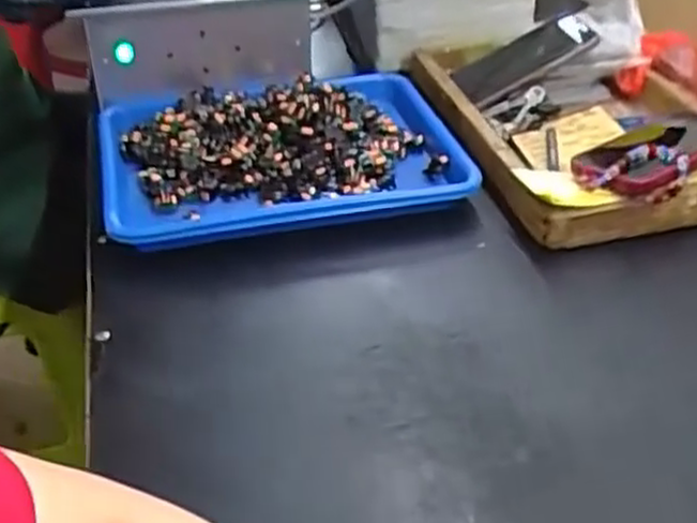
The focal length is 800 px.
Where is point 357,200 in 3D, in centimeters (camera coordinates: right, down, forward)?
(0.7, -5.3, 70.7)

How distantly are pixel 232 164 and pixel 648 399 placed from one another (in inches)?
16.26

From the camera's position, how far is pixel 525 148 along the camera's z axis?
2.711 feet

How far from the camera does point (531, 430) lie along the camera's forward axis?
53.6 cm

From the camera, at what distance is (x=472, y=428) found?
536 mm

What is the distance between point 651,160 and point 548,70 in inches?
9.00

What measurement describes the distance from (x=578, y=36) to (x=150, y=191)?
1.805ft

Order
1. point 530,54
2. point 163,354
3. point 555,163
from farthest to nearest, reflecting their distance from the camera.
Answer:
point 530,54 → point 555,163 → point 163,354

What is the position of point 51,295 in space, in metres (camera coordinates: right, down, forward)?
(-0.377, 0.043, 1.011)

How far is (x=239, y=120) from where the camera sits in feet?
2.59

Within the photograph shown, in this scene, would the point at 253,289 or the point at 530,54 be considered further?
the point at 530,54

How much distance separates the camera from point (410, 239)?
71.3cm

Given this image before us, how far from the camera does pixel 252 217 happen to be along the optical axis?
0.69 m

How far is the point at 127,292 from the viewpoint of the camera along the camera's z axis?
0.65 metres

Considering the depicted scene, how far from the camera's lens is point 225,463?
536 millimetres

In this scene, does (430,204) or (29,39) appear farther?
(29,39)

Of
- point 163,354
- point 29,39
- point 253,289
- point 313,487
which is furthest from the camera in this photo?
point 29,39

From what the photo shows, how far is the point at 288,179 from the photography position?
74.2cm

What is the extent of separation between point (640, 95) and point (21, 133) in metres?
0.78

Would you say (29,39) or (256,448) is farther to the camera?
(29,39)

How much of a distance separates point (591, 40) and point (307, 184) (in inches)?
14.88

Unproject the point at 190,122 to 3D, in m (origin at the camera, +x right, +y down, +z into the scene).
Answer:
(-0.159, -0.139, 0.800)

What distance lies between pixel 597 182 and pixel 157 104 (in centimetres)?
44.3
